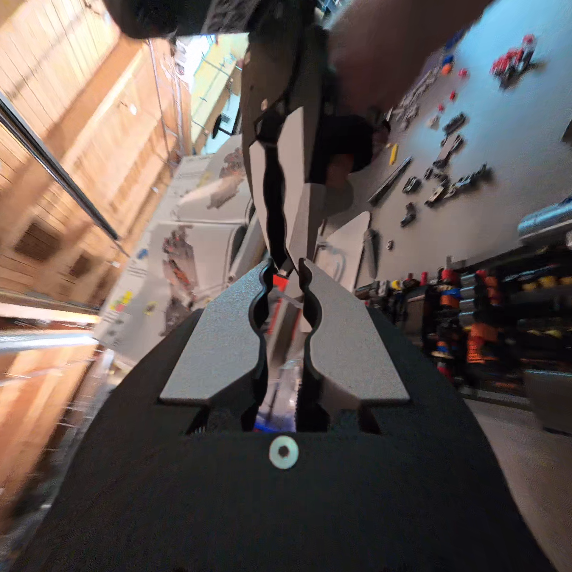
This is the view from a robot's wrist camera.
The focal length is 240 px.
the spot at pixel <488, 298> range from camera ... 14.4 cm.
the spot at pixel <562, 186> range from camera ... 17.1 cm.
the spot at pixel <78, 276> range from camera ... 474.1 cm.
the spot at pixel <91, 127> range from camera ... 316.7 cm.
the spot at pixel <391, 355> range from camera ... 7.5 cm.
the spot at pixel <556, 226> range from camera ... 12.6 cm.
